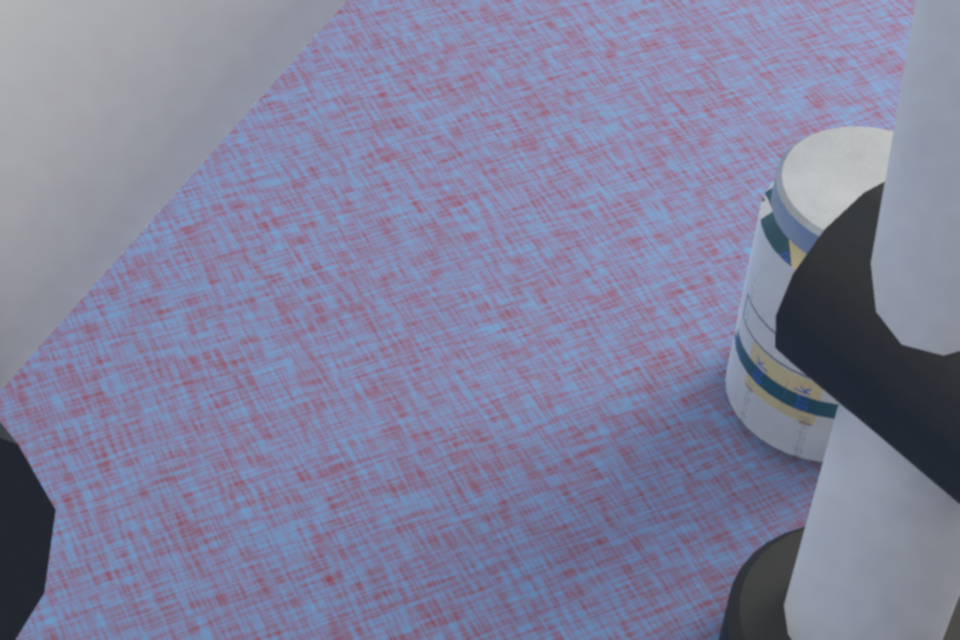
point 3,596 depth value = 0.261m
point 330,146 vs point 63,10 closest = Point 63,10
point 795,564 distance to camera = 0.652m
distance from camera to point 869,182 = 0.705m
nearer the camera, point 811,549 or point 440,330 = Point 811,549
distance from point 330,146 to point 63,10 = 0.655m
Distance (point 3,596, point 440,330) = 0.549m
